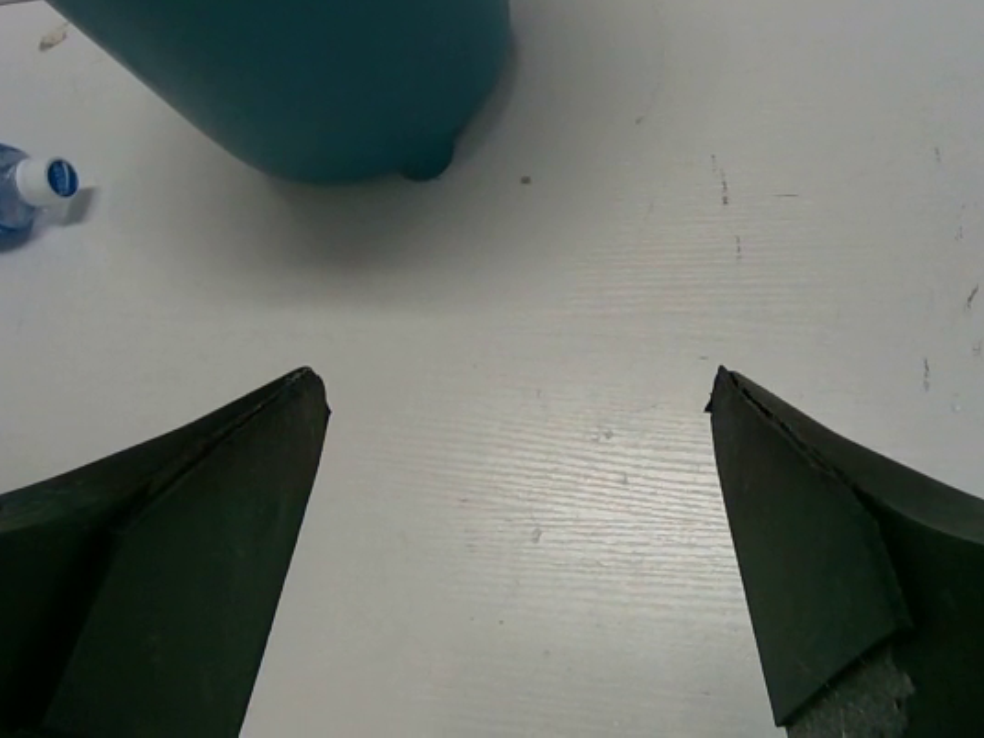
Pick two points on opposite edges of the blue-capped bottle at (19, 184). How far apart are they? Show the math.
True span ≈ 5.5 cm
Edges: (19, 151), (19, 232)
Apparent span = 232 − 151 = 81 px
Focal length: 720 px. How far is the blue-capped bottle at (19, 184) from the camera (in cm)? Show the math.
Depth = focal length × true span / apparent span = 720 × 5.5 / 81 = 48.9 cm
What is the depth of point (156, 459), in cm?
9.5
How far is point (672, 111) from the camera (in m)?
0.411
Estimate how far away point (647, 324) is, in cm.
35.8
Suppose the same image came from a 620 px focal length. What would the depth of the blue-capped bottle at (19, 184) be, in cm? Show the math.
Depth = focal length × true span / apparent span = 620 × 5.5 / 81 = 42.1 cm
